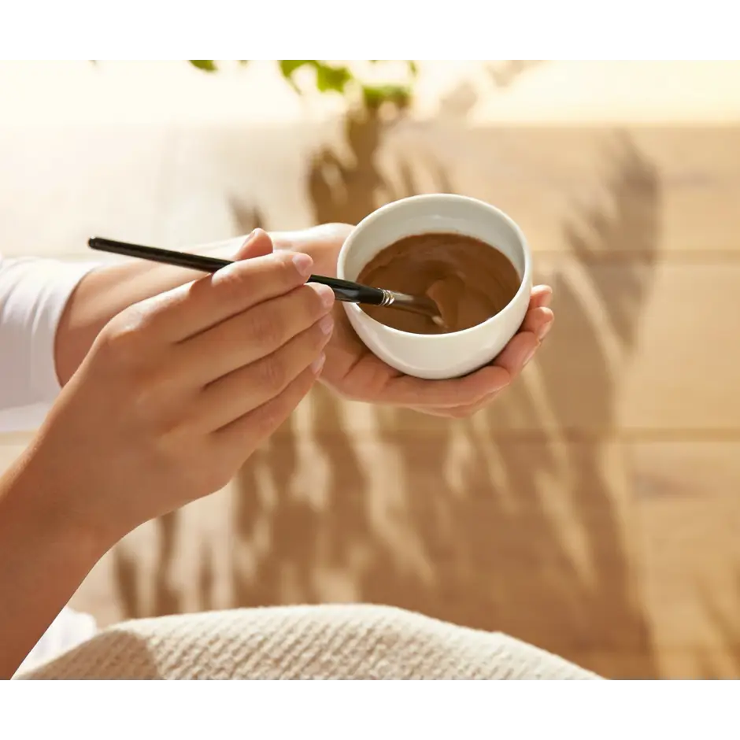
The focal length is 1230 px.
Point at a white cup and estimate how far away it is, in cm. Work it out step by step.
Pixel: (438, 345)
Opposite edges: (430, 196), (447, 377)
Size in pixels = sqrt((447 - 430)^2 + (377 - 196)^2) = 182 px
True size: about 8.2 cm
Depth = focal length * true size / size in pixels = 1230 * 8.2 / 182 = 55.4 cm
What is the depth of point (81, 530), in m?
0.51
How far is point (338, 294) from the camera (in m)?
0.52
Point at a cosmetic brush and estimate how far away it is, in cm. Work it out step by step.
Pixel: (333, 283)
Opposite edges: (87, 242), (437, 308)
Size in pixels = sqrt((437 - 87)^2 + (308 - 242)^2) = 356 px
True size: about 15.1 cm
Depth = focal length * true size / size in pixels = 1230 * 15.1 / 356 = 52.2 cm
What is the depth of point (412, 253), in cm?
57.7
